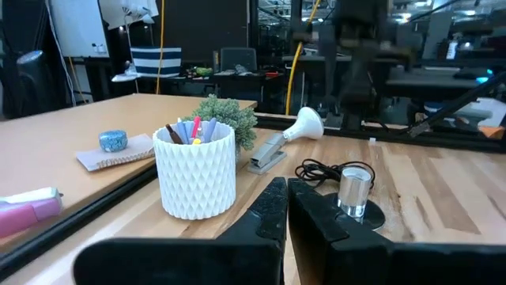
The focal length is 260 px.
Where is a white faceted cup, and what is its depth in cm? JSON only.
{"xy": [195, 166], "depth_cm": 33.8}
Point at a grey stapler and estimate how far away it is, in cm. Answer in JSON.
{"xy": [269, 155], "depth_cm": 54.1}
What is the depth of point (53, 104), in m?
1.54
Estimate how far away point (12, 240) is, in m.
0.34
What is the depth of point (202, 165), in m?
0.34
